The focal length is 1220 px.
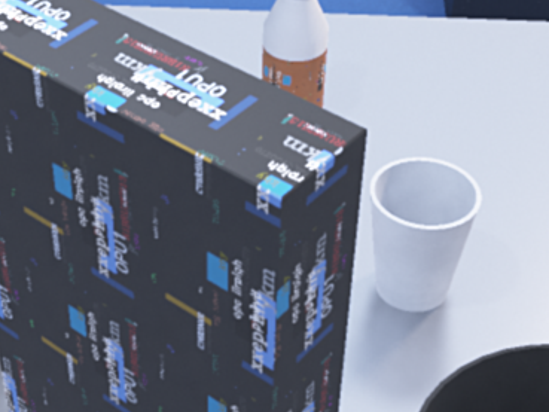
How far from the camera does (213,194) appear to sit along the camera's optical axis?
1.476 ft

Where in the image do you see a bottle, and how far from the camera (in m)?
(296, 37), 1.012 m

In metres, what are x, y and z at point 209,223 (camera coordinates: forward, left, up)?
(0.461, 0.025, -0.007)

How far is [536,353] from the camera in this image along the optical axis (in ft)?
2.520

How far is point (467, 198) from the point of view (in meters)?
0.921

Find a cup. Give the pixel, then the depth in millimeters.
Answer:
(418, 250), 891 millimeters

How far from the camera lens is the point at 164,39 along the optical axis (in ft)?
1.640

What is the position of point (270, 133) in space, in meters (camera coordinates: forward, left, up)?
(0.454, 0.002, 0.027)

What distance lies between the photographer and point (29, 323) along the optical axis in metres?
0.602

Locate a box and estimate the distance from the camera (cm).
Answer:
[159,278], 50.3 cm

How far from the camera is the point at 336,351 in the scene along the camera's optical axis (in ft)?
1.744

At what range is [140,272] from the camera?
0.511 metres

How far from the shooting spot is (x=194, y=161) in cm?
44.7
